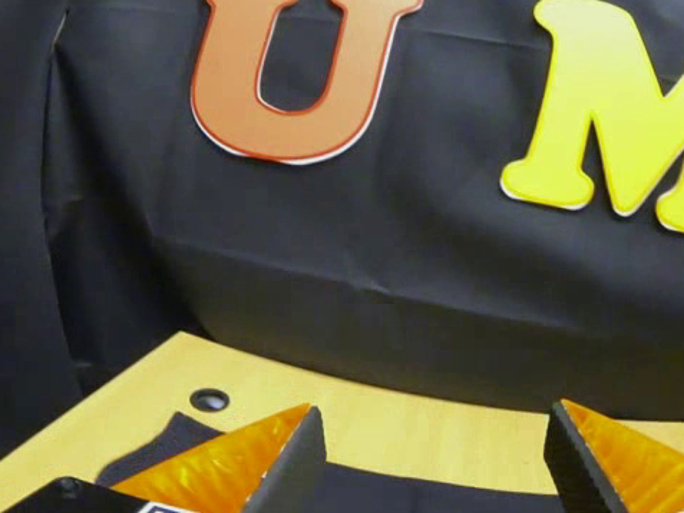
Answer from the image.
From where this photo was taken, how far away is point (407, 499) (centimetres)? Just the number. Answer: 45.5
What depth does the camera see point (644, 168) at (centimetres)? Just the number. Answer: 44.0
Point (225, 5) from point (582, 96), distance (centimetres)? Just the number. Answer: 50.8
